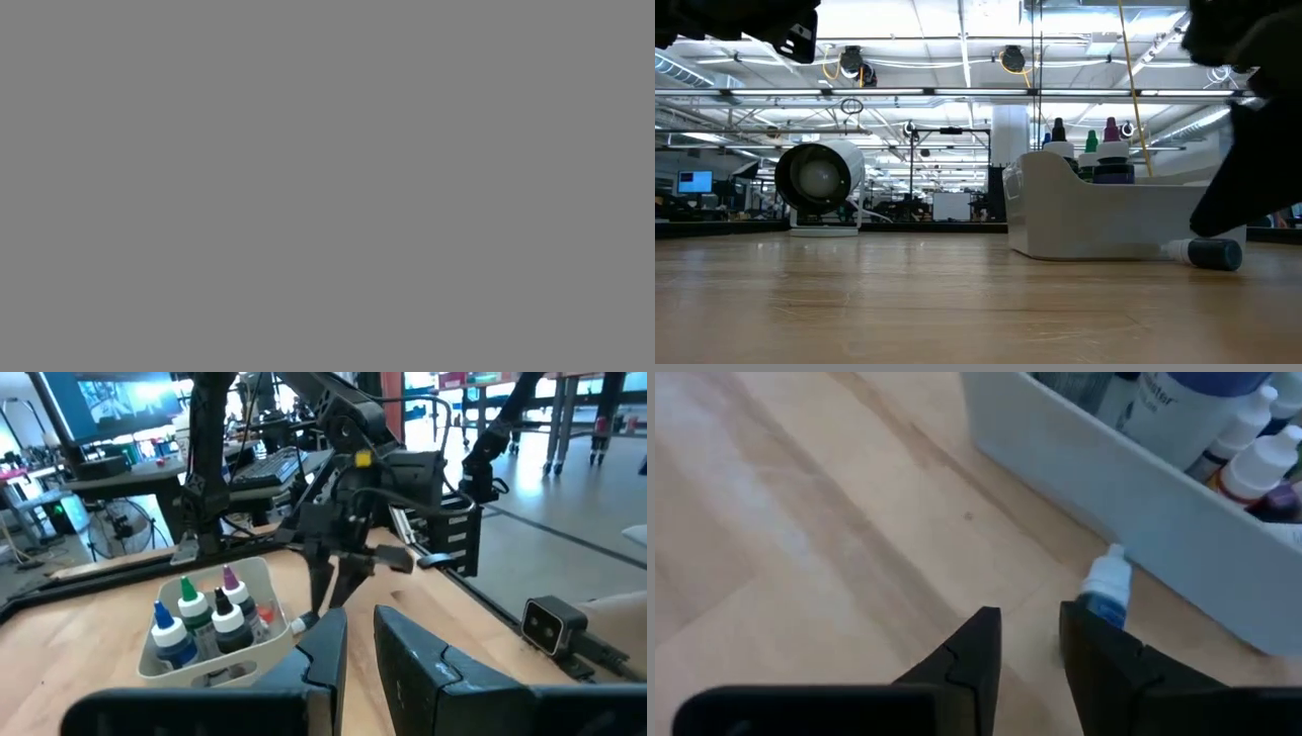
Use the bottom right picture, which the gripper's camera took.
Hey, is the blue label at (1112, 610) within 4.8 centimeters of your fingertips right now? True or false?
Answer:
true
